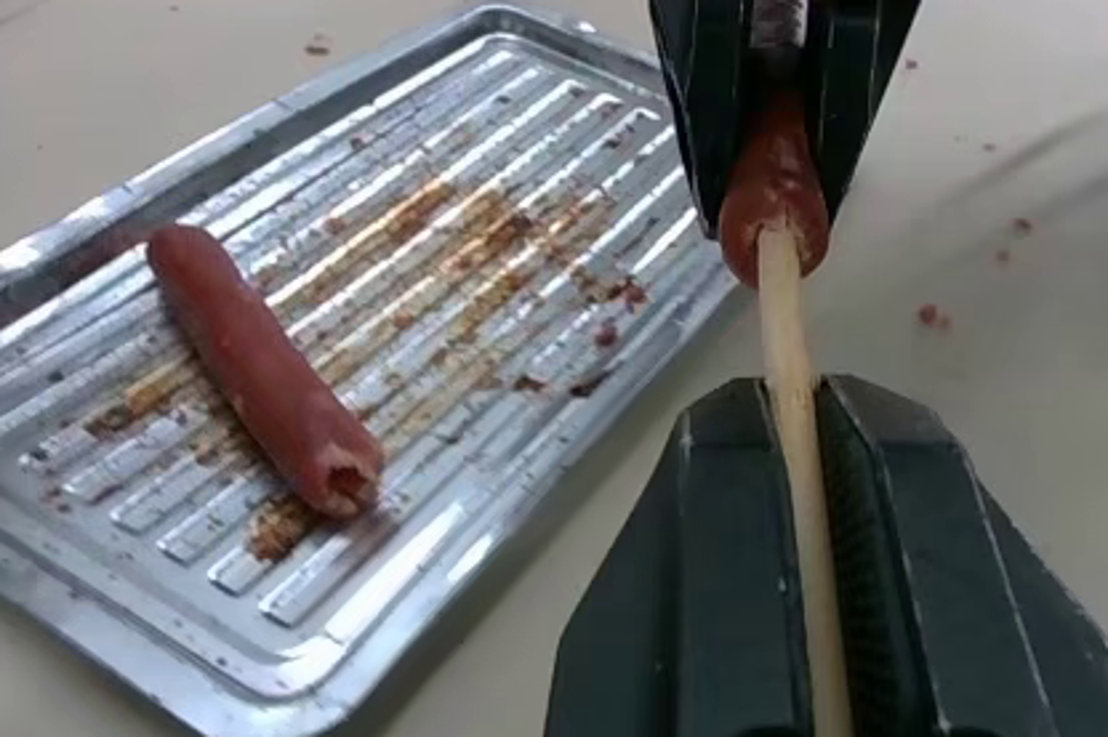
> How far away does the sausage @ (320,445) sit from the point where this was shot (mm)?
194
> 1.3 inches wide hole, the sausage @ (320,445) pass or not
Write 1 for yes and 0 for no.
1
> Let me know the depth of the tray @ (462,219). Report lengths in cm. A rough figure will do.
27
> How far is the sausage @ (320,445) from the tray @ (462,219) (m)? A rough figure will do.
0.09
